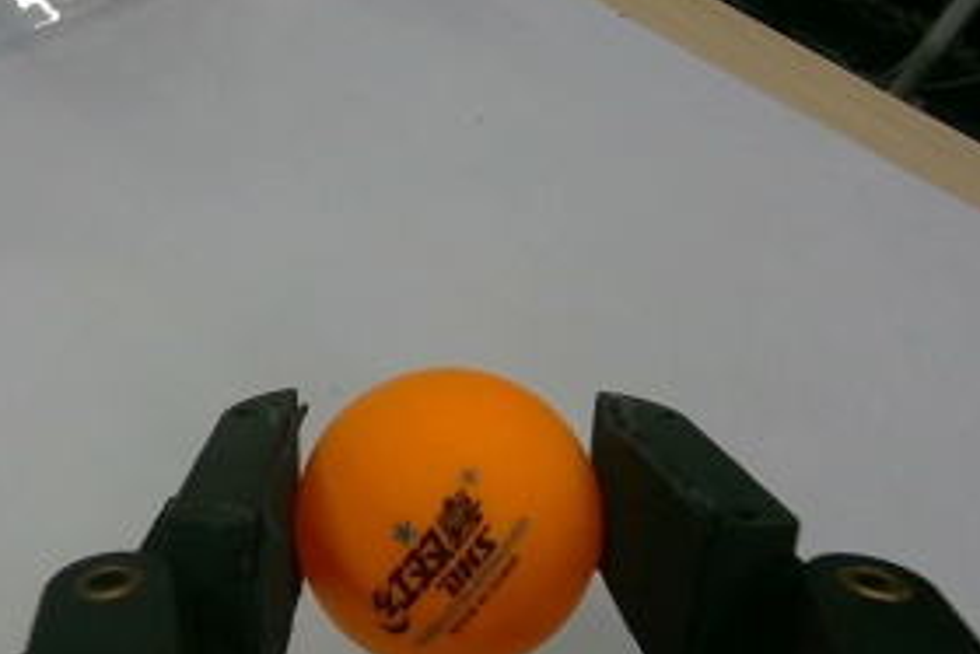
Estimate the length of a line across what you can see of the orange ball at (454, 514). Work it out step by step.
Real size ≈ 3.4 cm
Endpoints: (342, 628), (554, 415)
Apparent size = √((554 − 342)² + (628 − 415)²) = 301 px
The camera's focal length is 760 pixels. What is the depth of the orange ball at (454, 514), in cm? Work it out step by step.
Depth = focal length × real size ÷ apparent size = 760 × 3.4 ÷ 301 = 8.6 cm
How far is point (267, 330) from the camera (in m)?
0.22
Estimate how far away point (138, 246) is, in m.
0.23
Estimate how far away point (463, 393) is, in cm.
8.6
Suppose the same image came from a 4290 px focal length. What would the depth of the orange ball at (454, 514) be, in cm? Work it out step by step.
Depth = focal length × real size ÷ apparent size = 4290 × 3.4 ÷ 301 = 48.5 cm
